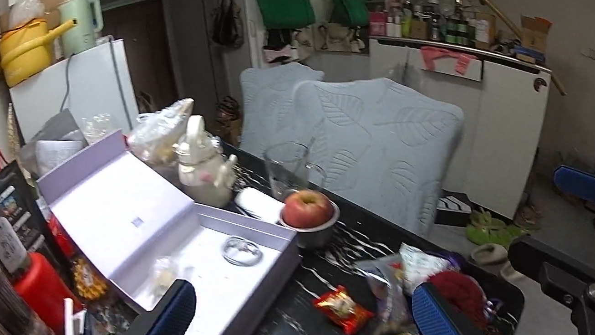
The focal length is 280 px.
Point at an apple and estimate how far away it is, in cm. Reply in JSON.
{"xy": [306, 208], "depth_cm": 42.9}
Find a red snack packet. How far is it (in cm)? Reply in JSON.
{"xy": [339, 307], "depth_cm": 33.1}
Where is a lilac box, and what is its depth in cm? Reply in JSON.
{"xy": [119, 210], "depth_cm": 43.6}
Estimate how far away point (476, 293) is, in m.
0.269
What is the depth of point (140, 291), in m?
0.397
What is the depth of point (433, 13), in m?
1.319
